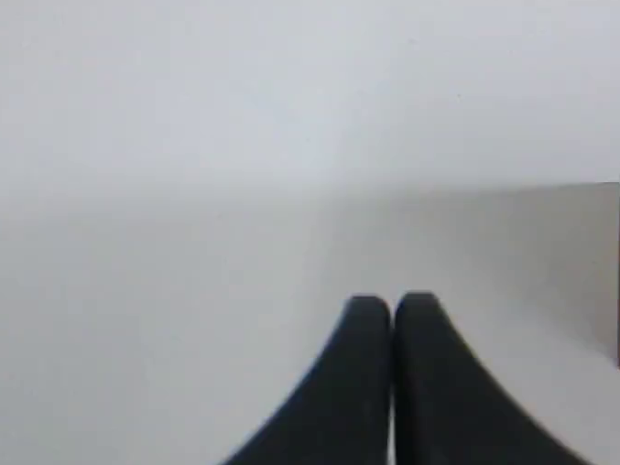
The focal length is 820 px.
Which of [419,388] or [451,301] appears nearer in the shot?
[419,388]

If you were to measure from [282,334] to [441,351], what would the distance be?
0.874 ft

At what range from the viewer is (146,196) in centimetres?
43.9

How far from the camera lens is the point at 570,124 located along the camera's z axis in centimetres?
47.9

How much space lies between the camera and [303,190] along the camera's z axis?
439 mm

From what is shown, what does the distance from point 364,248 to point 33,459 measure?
167 millimetres

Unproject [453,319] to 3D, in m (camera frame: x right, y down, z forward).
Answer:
(0.063, 0.038, 0.364)

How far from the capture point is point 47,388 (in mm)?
346

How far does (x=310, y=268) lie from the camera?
393 millimetres

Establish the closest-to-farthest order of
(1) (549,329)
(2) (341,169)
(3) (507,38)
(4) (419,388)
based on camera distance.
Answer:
(4) (419,388)
(1) (549,329)
(2) (341,169)
(3) (507,38)

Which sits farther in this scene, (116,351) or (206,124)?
(206,124)

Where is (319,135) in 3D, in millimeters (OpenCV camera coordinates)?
(5, -56, 478)

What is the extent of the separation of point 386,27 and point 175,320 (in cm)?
30.3

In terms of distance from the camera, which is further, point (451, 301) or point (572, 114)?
point (572, 114)

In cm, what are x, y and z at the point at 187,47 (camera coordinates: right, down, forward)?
(-8.4, -12.7, 56.6)

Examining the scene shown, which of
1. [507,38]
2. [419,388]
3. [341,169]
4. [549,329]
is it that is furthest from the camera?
[507,38]

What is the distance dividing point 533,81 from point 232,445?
31.8 cm

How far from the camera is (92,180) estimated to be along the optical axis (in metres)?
0.451

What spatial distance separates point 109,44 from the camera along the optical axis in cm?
57.0

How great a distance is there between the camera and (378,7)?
0.611 metres

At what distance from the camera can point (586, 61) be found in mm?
538

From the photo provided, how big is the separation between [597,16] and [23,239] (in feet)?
1.398

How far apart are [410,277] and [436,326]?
0.280 metres
